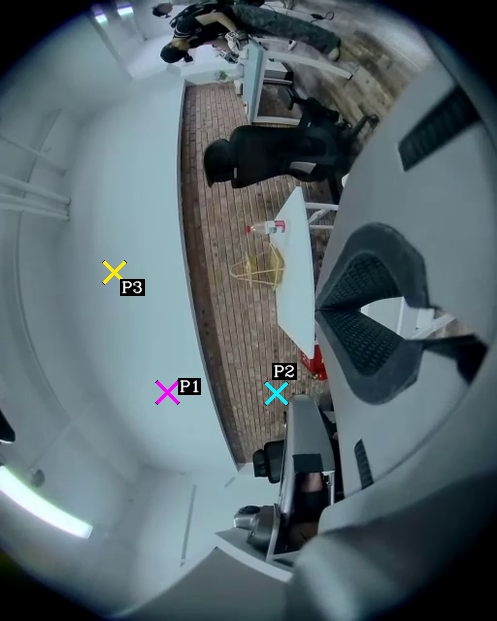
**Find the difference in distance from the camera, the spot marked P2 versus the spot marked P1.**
approx. 0.22 m

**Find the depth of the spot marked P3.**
approx. 0.93 m

